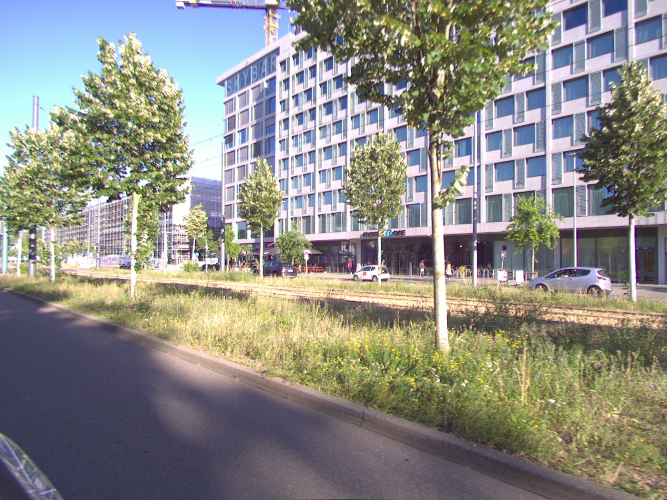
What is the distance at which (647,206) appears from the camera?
42.0 ft

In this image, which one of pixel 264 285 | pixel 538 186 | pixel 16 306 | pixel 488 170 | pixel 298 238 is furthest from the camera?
pixel 298 238

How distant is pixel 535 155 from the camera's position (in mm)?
34481

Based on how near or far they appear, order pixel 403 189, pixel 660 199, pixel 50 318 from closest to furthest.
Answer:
pixel 50 318, pixel 660 199, pixel 403 189

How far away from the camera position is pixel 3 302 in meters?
14.8

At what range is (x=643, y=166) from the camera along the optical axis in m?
12.0

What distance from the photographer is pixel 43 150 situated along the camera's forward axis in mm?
18535

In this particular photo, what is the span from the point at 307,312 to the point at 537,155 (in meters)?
32.0

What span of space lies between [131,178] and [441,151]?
10011mm

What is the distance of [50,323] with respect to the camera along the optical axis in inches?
382

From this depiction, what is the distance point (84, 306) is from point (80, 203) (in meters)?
10.8

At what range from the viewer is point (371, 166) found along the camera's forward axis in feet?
66.7

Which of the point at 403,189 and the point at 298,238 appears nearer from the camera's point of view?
the point at 403,189

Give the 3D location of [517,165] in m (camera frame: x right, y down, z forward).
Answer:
(16.00, -7.13, 35.66)

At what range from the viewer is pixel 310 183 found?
181ft

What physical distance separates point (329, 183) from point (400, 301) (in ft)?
133

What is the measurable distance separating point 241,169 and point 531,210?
53.9m

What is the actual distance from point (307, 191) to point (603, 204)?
147 feet

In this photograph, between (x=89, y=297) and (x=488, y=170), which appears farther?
(x=488, y=170)

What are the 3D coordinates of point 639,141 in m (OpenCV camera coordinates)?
(9.76, -3.35, 13.00)

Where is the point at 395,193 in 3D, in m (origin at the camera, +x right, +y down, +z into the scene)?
(2.93, -2.58, 19.41)

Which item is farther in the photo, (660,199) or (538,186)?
(538,186)

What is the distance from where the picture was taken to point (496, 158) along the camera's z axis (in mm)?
36873
